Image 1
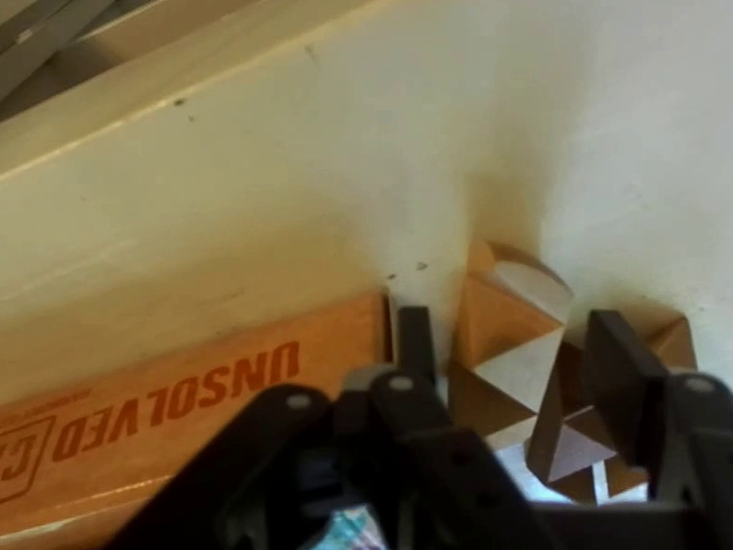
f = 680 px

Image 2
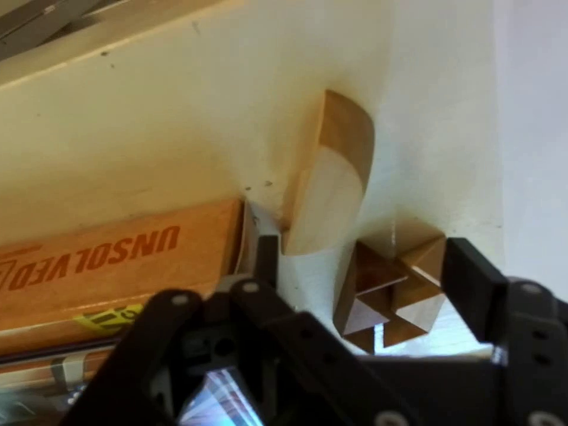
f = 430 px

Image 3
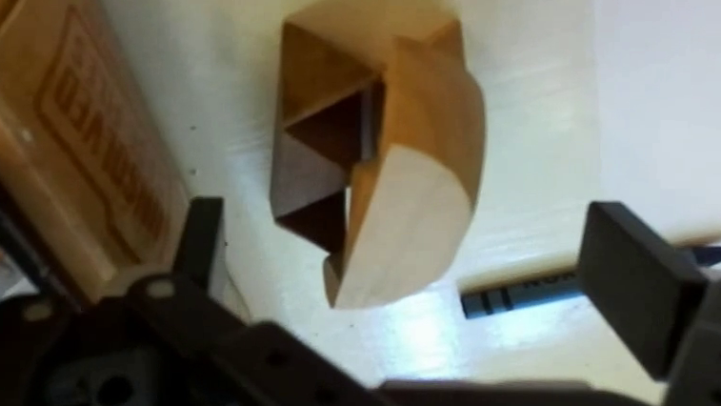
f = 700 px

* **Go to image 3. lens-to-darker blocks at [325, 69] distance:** 0.159 m
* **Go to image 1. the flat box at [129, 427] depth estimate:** 0.188 m
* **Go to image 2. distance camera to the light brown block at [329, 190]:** 0.164 m
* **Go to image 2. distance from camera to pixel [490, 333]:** 0.133 m
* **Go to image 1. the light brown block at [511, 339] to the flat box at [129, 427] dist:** 0.108 m
